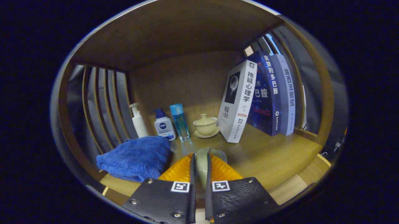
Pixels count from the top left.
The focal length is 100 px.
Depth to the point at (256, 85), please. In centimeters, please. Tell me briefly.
I'd say 25 centimeters.
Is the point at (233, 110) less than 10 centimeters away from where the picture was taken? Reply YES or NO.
NO
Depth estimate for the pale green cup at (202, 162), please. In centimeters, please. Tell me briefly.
I'd say 12 centimeters.
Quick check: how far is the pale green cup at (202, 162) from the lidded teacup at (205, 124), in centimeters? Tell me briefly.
~17 centimeters
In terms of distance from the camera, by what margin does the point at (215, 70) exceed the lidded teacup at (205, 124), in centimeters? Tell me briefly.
Close to 8 centimeters.
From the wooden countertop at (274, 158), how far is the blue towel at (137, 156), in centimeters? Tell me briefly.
Straight line: 27 centimeters.
